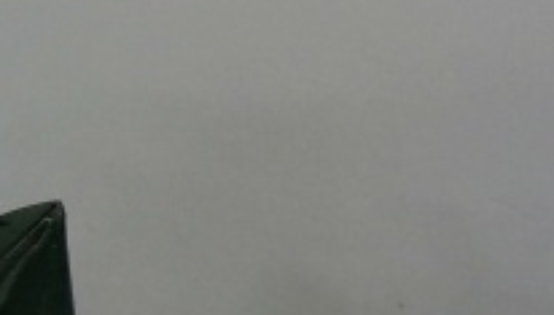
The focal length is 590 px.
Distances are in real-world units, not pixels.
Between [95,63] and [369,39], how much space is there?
0.310 ft

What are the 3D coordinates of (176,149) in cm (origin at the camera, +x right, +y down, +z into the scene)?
(-3.0, -0.2, 17.6)

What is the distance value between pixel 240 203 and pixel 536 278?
0.082 meters

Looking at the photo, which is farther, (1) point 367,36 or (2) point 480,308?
(1) point 367,36

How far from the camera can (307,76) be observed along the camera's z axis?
19.7cm

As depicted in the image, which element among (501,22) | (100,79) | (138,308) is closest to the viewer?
(138,308)

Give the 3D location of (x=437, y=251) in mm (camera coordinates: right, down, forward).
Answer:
(43, 26, 159)

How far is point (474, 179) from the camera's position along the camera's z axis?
17.4 cm

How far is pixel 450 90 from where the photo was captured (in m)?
0.195

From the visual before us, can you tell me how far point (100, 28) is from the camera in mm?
208

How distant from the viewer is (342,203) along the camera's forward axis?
167 millimetres

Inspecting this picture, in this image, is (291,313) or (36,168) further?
(36,168)

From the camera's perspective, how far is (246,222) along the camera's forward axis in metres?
0.162

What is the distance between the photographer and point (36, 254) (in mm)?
79

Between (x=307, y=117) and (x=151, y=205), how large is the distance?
0.056 metres

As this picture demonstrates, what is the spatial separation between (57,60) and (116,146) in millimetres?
45

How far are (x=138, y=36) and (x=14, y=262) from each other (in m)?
0.143

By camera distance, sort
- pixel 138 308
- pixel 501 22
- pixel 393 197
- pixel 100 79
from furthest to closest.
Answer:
pixel 501 22
pixel 100 79
pixel 393 197
pixel 138 308

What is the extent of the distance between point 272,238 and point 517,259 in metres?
0.067

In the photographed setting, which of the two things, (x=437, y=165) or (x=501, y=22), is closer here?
(x=437, y=165)

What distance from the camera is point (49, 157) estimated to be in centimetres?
17.3

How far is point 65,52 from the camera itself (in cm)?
20.0

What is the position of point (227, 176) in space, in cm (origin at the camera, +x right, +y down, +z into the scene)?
(-1.5, 0.6, 17.1)
